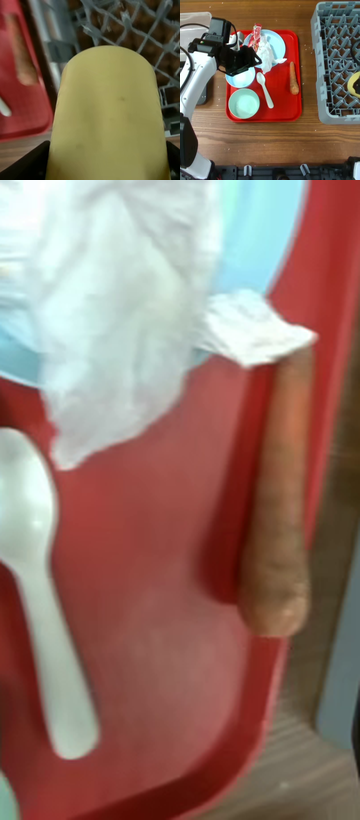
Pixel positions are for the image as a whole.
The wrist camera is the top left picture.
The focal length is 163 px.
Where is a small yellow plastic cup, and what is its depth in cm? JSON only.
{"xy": [108, 100], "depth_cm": 7.8}
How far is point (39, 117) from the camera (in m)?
0.36
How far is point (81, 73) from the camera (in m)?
0.09
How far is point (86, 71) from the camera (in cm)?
8.9
